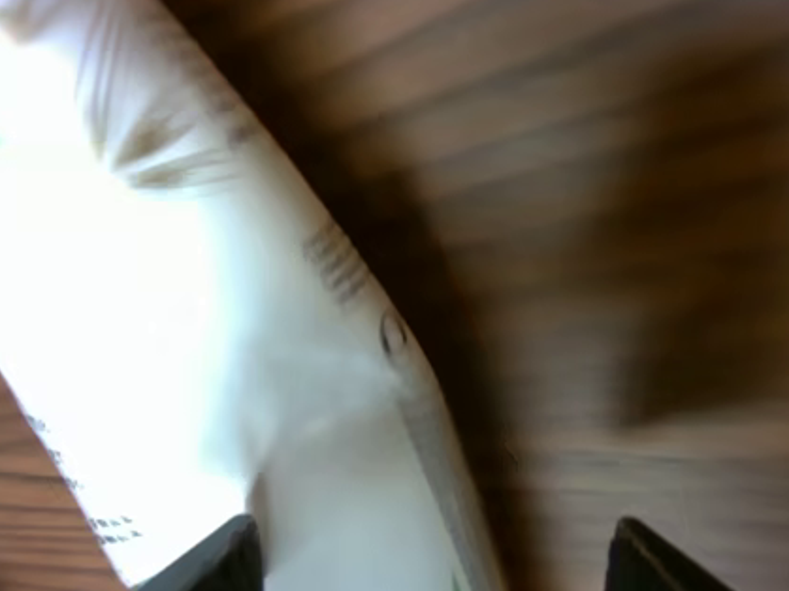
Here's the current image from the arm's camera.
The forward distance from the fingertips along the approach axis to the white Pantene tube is 0.9 cm.
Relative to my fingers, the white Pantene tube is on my left.
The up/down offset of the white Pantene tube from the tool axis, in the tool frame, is 4.0 cm up.
